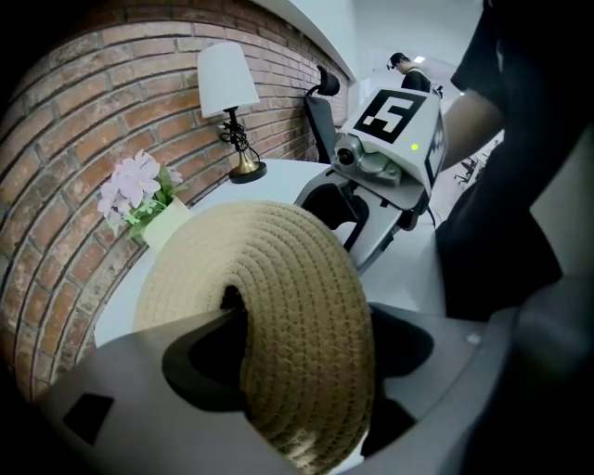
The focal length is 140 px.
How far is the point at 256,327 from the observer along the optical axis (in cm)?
7.3

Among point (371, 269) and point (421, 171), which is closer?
point (421, 171)

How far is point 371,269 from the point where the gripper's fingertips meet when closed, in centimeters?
14.4

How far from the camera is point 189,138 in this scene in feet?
0.925

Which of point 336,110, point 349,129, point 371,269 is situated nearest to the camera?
point 349,129

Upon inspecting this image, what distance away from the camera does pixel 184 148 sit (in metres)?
0.280

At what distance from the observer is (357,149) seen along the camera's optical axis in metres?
0.109

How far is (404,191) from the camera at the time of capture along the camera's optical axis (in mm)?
97

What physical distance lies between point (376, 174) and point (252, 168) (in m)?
0.413

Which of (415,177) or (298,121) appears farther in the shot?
(298,121)

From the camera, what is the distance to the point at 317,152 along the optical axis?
117.6cm

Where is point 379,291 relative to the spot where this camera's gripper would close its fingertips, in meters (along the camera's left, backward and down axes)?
(-0.110, -0.072, 0.027)

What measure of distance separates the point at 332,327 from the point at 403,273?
0.202 meters

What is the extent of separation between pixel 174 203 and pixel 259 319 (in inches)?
12.20

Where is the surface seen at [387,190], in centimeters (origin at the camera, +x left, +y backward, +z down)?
(-7.6, -10.5, -4.0)

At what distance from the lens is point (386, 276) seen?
0.638 ft

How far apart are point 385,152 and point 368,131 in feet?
0.084

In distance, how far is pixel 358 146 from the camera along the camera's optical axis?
10.8 centimetres

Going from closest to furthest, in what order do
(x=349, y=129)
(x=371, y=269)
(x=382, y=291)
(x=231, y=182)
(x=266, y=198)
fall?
(x=349, y=129) → (x=382, y=291) → (x=371, y=269) → (x=266, y=198) → (x=231, y=182)

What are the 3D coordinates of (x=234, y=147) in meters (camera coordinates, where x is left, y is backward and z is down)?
(0.233, -0.429, -0.326)

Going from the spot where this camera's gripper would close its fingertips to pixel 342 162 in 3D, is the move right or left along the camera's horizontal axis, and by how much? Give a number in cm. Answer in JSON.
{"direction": "right", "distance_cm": 3.6}

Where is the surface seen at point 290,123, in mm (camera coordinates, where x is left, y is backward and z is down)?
(46, -687, -663)

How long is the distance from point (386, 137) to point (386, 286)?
7.60 inches

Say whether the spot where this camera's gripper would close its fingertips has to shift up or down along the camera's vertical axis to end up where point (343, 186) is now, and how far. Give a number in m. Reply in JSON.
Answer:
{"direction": "up", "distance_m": 0.108}

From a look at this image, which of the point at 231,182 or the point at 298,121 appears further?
the point at 298,121

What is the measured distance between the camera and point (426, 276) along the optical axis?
0.183 m

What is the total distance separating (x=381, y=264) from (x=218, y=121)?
58.4 centimetres
